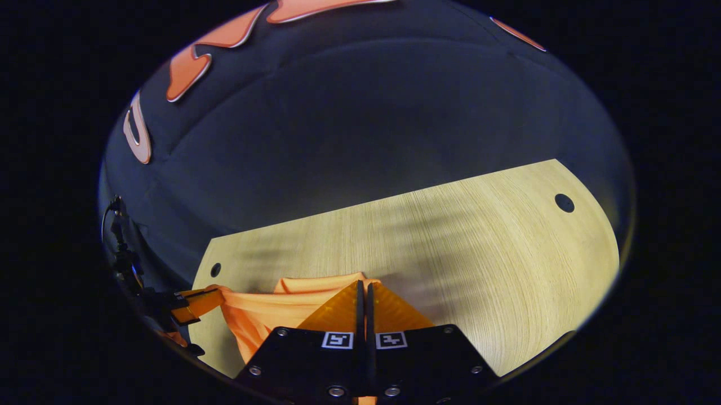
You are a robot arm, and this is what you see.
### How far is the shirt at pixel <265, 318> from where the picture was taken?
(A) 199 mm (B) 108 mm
(A)

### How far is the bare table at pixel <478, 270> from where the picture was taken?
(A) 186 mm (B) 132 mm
(A)

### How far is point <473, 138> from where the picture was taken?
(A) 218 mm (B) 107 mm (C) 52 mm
(A)

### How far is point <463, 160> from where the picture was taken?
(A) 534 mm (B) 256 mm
(B)

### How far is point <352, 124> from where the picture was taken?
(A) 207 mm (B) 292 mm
(A)

